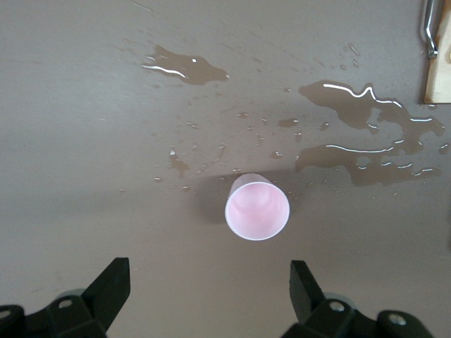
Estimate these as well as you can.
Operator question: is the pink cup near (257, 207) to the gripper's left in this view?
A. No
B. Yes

A.

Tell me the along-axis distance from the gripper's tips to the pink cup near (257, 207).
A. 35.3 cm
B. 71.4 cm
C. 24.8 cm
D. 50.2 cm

C.

